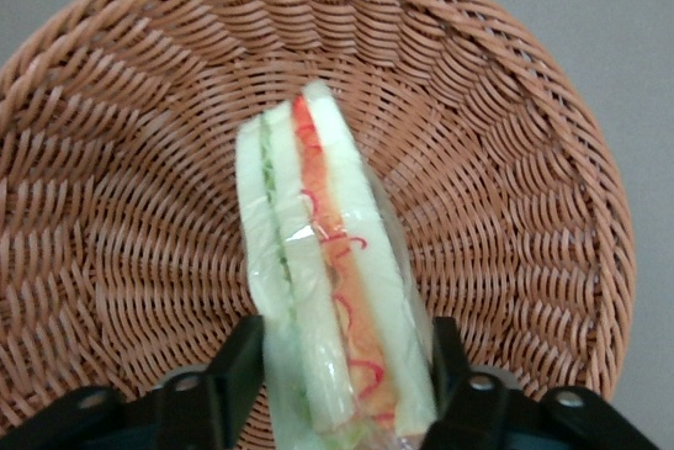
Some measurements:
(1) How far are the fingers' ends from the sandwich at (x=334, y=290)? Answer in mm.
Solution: 21 millimetres
